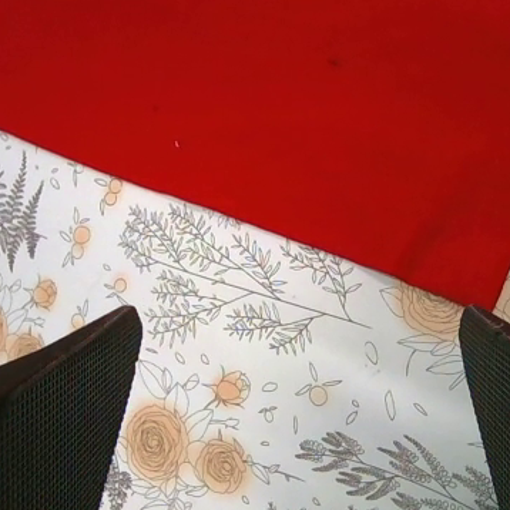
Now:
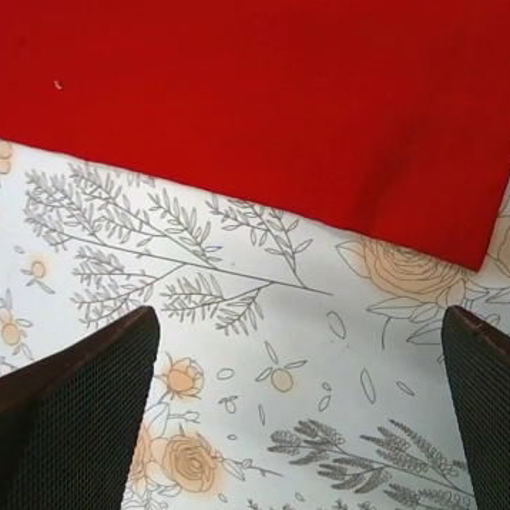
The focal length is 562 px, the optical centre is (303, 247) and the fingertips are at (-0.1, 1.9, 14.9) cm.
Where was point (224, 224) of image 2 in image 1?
[292, 264]
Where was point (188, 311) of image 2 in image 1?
[248, 331]
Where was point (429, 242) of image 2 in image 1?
[454, 291]
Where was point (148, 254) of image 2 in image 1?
[222, 282]
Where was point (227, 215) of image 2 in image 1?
[295, 258]
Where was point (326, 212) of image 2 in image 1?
[377, 261]
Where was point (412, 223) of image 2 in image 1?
[443, 275]
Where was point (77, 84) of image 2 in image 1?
[193, 145]
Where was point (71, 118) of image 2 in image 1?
[181, 169]
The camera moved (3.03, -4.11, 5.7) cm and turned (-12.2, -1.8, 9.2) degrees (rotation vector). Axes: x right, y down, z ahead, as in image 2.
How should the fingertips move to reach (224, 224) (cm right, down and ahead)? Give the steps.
Match in image 1: (292, 264)
Lens distortion: small
Without the rotation = (292, 264) rotated by (12.2, 1.8, -9.2) degrees = (303, 144)
Disparity in y = 144 − 224 = -80 px
Pixels from centre = 144 − 247 = -103 px
Depth = (focal length × move down − pixels from centre × move ahead) ÷ disparity = (562 × (-4.11) − (-103) × 5.7) ÷ (-80) = (-2309.82 − (-587.1)) ÷ (-80) = -1722.72 ÷ (-80) = 21.5 cm
Right of the camera = (x − centre x) × depth ÷ focal length = (224 − 303) × 21.5 ÷ 562 = -3.0 cm
Down from the camera = (y − centre y) × depth ÷ focal length = (224 − 247) × 21.5 ÷ 562 = -0.9 cm
From the fingertips = (right, down, depth) − fingertips = (-3.0, -0.9, 21.5) − (-0.1, 1.9, 14.9) = (-2.9, -2.8, 6.6) cm
Between the fingers? no
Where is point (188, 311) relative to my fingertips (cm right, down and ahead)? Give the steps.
Match in image 1: (248, 331)
Lens distortion: small
Without the rotation = (248, 331) rotated by (12.2, 1.8, -9.2) degrees = (271, 217)
Disparity in y = 217 − 311 = -94 px
Pixels from centre = 217 − 247 = -30 px
Depth = (focal length × move down − pixels from centre × move ahead) ÷ disparity = (562 × (-4.11) − (-30) × 5.7) ÷ (-94) = (-2309.82 − (-171)) ÷ (-94) = -2138.82 ÷ (-94) = 22.8 cm
Right of the camera = (x − centre x) × depth ÷ focal length = (188 − 303) × 22.8 ÷ 562 = -4.7 cm
Down from the camera = (y − centre y) × depth ÷ focal length = (311 − 247) × 22.8 ÷ 562 = 2.6 cm
From the fingertips = (right, down, depth) − fingertips = (-4.7, 2.6, 22.8) − (-0.1, 1.9, 14.9) = (-4.6, 0.7, 7.9) cm
Between the fingers? no
